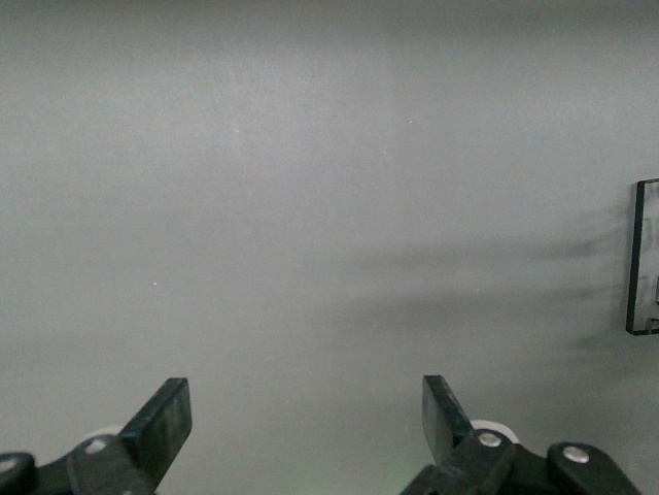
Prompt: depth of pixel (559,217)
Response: The depth is 22.0 inches.

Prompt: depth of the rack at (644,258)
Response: The depth is 22.3 inches.

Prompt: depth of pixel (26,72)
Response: The depth is 20.6 inches.

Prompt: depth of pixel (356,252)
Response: The depth is 22.4 inches.

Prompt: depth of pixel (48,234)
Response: The depth is 22.3 inches.

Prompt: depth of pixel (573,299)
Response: The depth is 22.9 inches.

